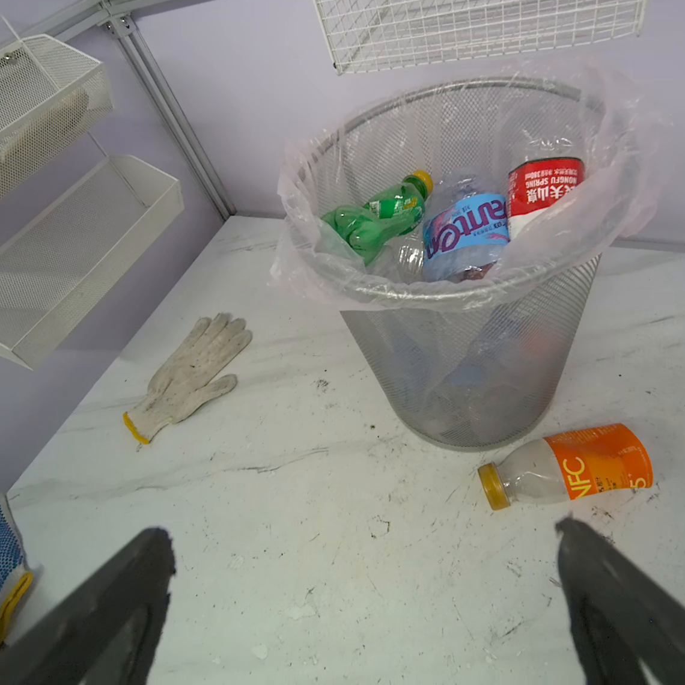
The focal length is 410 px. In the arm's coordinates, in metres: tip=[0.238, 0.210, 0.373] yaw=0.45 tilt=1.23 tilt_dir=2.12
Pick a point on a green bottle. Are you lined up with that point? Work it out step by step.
Green bottle: at (367, 225)
Spot straight below the gripper: (472, 666)
Gap right in the image ≈ -0.019 m
Gap up in the image ≈ 0.270 m
Image right, in the arm's axes = (cos(yaw), sin(yaw)) = (cos(0.45), sin(0.45)) = (0.900, 0.435)
Image up, in the arm's axes = (-sin(yaw), cos(yaw)) = (-0.435, 0.900)
Move = gap right × image right + gap up × image up = -0.019 × (0.900, 0.435) + 0.270 × (-0.435, 0.900) = (-0.135, 0.235) m
Goal = tip + move = (0.238, 0.210) + (-0.135, 0.235) = (0.103, 0.445) m
Distance to move = √((-0.135)² + 0.235²) = 0.271 m
Lined up (within 0.02 m)? 0.271 ≥ 0.02, so no
